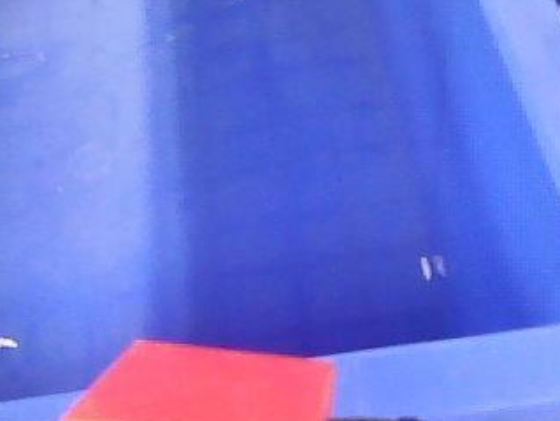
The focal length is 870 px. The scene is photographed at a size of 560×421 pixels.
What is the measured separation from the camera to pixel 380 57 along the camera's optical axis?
0.465 metres

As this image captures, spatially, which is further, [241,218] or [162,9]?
[162,9]

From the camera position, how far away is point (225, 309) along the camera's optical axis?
0.383m

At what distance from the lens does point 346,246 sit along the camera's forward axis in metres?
0.396

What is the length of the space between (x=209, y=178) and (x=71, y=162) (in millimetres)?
78

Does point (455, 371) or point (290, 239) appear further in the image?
point (290, 239)

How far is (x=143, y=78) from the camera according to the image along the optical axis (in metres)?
0.482

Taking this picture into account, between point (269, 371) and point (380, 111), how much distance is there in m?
0.328

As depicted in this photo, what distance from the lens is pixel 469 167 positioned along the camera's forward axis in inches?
11.71

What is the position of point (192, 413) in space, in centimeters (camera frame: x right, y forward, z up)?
(-1.1, 10.8, -2.6)

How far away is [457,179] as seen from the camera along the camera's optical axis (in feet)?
1.064

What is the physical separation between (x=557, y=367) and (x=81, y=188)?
0.308m

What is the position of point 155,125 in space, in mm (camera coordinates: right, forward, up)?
(-66, 458, 45)

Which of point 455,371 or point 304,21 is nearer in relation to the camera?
point 455,371

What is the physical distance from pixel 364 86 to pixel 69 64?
17.2 centimetres

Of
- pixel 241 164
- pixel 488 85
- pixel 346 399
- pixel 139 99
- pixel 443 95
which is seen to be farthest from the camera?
pixel 139 99

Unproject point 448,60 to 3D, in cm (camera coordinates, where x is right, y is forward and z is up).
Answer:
(5.7, 30.6, 5.1)

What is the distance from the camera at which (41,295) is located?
40.0cm

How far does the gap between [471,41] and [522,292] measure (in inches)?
2.89

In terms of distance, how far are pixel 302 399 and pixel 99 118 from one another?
14.67 inches

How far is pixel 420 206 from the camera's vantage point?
1.320 feet

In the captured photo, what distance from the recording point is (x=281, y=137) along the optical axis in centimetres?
44.1

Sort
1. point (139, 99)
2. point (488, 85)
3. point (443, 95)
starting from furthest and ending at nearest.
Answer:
point (139, 99) → point (443, 95) → point (488, 85)
